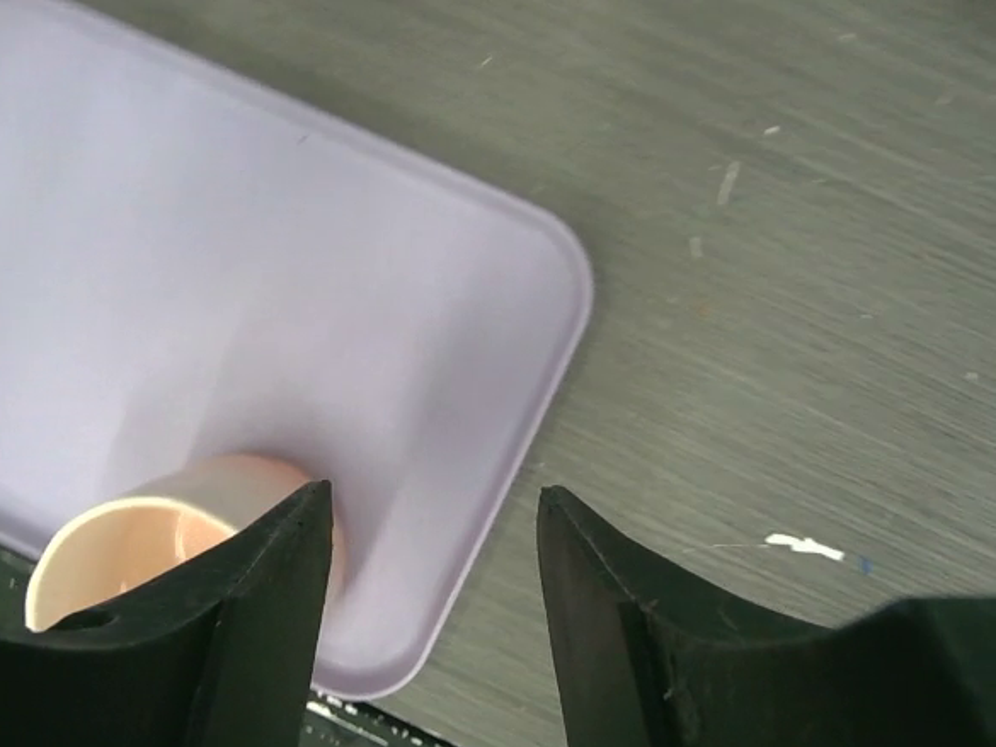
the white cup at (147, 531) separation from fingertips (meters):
0.161
